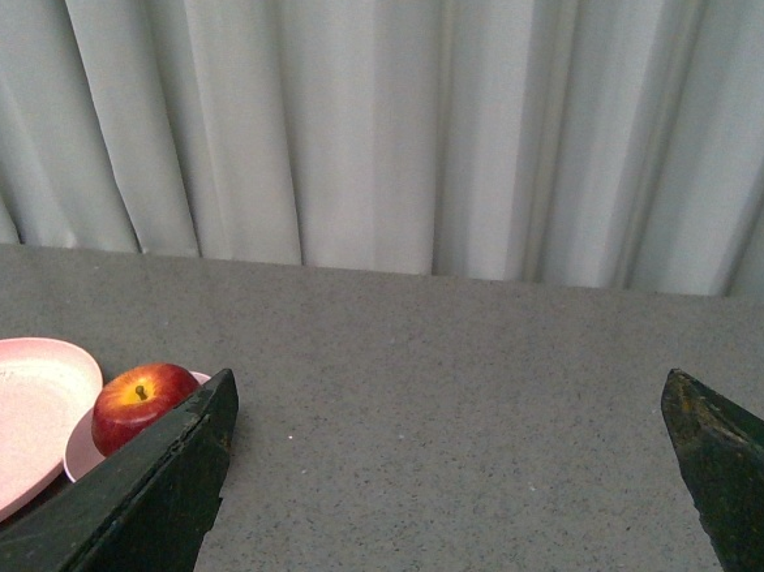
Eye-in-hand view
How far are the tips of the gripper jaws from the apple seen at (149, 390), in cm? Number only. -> 35
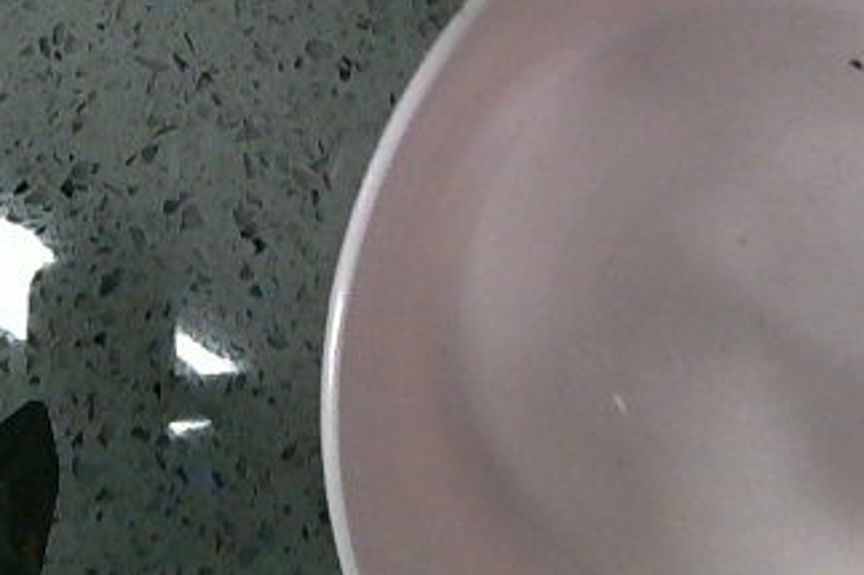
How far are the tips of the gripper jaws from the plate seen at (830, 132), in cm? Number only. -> 7
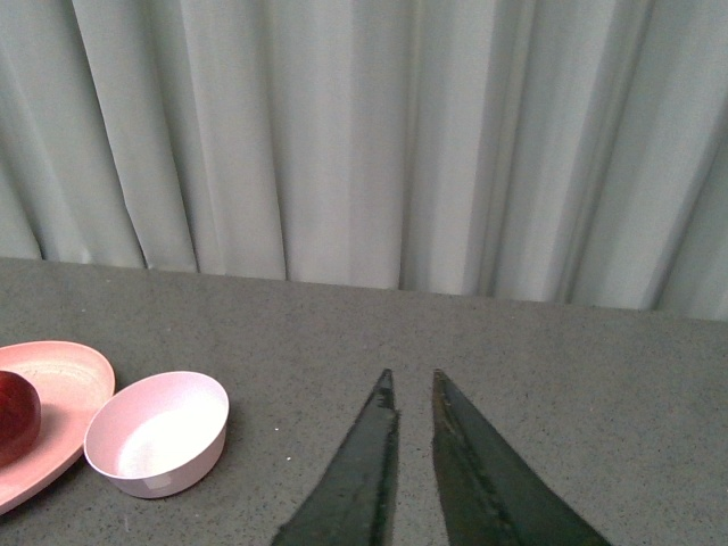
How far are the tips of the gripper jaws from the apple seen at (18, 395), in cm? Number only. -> 45
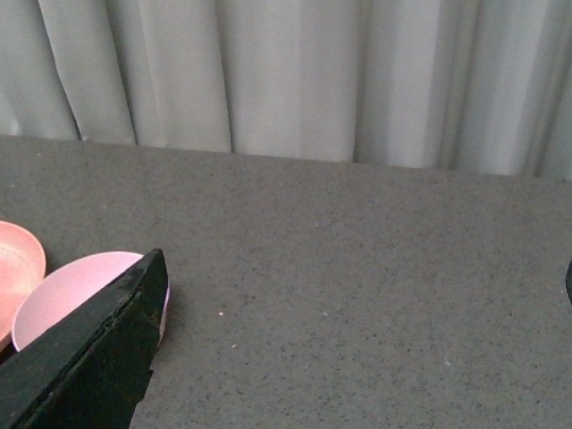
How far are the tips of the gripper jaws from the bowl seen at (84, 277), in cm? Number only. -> 41
